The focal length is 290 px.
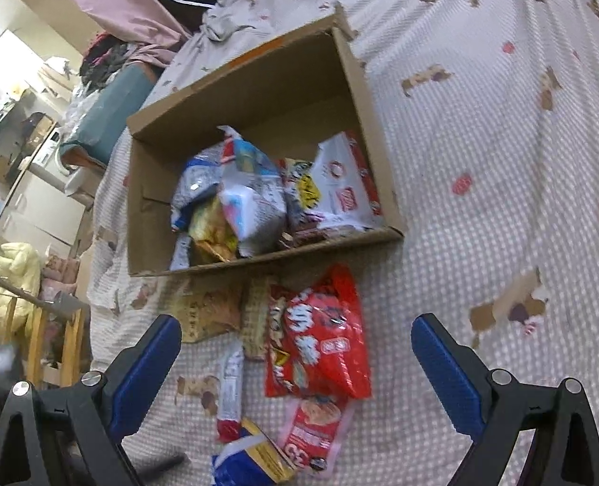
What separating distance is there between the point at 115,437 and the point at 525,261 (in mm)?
252

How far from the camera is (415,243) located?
0.233 metres

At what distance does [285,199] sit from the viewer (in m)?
0.268

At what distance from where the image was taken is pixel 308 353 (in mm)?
194

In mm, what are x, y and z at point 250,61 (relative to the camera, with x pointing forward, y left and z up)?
(231, 45, 168)

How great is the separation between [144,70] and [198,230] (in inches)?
31.60

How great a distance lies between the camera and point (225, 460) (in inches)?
6.94

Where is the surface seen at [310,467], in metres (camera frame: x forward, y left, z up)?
(0.189, -0.009, -0.186)

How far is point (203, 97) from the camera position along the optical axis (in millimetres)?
272

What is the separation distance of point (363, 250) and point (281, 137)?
6.62 inches

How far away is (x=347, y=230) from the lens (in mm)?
216

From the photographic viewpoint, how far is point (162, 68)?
801mm

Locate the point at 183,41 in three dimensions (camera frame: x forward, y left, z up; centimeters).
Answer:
(88.7, 46.0, 79.6)

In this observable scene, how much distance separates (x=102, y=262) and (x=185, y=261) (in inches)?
12.78

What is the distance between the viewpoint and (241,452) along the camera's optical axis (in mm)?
179

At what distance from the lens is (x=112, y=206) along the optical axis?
512 millimetres

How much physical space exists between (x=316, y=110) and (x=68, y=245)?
8.755ft

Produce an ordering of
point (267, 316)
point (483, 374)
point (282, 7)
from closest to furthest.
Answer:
point (483, 374) → point (267, 316) → point (282, 7)

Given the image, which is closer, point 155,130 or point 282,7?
point 155,130

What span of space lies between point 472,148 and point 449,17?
276mm

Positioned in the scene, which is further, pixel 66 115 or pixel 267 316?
pixel 66 115

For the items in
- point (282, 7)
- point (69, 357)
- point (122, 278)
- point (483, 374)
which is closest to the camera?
point (483, 374)

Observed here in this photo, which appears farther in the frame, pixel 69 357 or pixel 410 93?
pixel 69 357
